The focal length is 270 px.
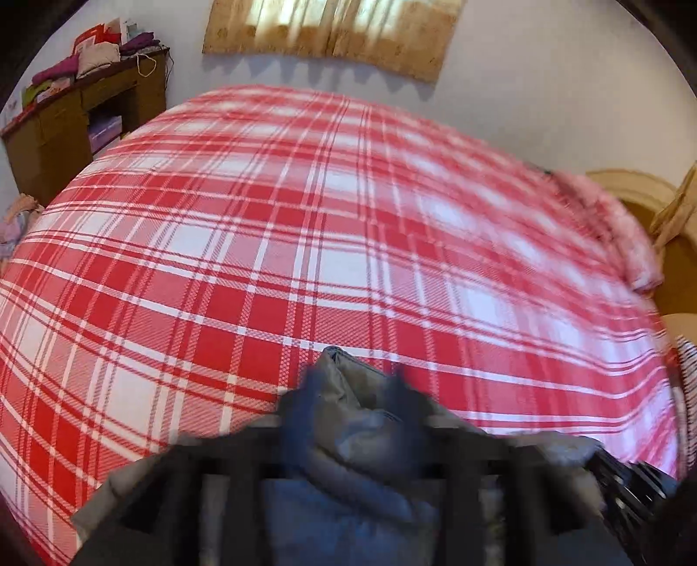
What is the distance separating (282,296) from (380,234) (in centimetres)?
12.9

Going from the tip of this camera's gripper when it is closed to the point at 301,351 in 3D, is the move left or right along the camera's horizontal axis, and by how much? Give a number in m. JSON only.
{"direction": "left", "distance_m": 0.035}

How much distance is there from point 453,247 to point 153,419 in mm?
337

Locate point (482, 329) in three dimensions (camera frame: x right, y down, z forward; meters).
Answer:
(0.127, 0.029, 0.235)

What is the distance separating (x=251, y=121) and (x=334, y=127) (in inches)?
6.63

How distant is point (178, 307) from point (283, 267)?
95 millimetres

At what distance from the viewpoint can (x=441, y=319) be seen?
231 millimetres

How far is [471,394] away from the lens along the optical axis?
0.19m

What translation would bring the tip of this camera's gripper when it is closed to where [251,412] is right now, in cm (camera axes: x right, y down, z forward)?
(-6.4, 3.7, 2.1)

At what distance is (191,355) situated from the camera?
0.16 m

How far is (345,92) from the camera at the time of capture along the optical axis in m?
1.25

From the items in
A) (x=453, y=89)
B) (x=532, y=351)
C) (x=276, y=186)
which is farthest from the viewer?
(x=453, y=89)

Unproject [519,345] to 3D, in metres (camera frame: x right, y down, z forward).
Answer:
(0.176, 0.047, 0.236)

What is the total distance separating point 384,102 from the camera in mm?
1295

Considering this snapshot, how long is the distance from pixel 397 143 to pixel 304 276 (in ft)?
1.35

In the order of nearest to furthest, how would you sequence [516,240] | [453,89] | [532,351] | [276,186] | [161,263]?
[161,263], [532,351], [276,186], [516,240], [453,89]

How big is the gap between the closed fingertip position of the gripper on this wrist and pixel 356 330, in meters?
0.08

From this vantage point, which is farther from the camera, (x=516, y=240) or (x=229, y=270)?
(x=516, y=240)

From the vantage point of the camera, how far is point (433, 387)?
7.51 inches

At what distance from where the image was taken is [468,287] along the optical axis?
0.27 meters

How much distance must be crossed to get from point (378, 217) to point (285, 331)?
6.94 inches

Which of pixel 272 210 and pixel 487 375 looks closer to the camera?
pixel 487 375

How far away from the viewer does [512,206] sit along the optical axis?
1.462 ft

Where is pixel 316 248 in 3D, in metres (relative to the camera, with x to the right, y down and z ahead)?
(-0.033, -0.047, 0.245)

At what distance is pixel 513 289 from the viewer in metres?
0.28

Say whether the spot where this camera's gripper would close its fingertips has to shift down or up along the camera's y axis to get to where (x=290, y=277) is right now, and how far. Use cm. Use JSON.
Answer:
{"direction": "up", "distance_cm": 5.3}
